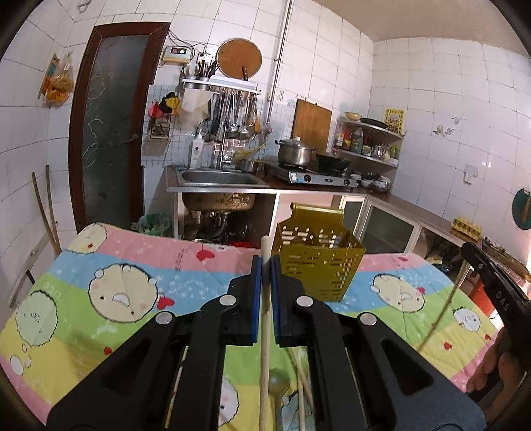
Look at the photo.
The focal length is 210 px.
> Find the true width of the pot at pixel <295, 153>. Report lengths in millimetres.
~250 mm
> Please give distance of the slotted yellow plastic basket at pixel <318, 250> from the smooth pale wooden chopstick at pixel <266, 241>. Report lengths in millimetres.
~208 mm
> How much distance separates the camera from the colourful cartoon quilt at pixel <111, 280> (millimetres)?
~283 mm
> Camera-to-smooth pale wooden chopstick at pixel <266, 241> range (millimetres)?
~126 mm
